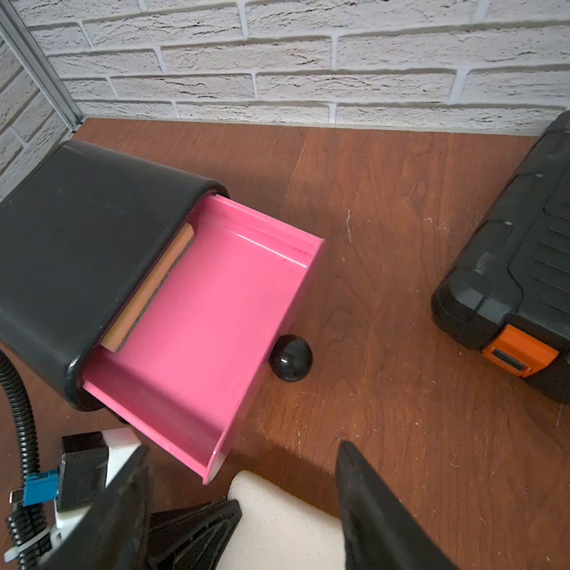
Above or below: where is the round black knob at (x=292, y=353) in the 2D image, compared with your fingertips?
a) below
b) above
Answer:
b
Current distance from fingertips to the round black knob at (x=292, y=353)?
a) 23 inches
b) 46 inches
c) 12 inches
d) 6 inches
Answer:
d
